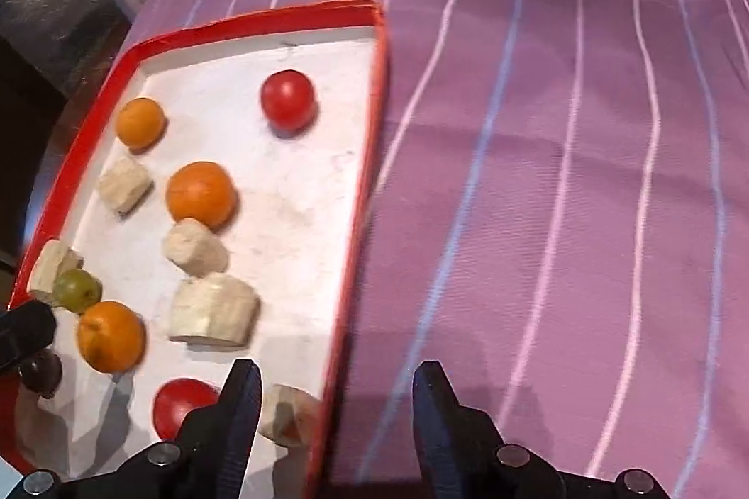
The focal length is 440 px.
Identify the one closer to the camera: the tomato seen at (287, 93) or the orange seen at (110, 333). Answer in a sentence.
Looking at the tomato seen at (287, 93) and the orange seen at (110, 333), what sits nearer the lens is the orange.

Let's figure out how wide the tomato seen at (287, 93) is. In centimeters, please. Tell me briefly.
For the tomato seen at (287, 93), the width is 2.9 centimeters.

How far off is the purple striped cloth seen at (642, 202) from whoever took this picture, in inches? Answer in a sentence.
The purple striped cloth seen at (642, 202) is at a depth of 6.5 inches.

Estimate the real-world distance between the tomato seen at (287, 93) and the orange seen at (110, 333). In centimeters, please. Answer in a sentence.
As the crow flies, the tomato seen at (287, 93) to the orange seen at (110, 333) is 14.7 centimeters.

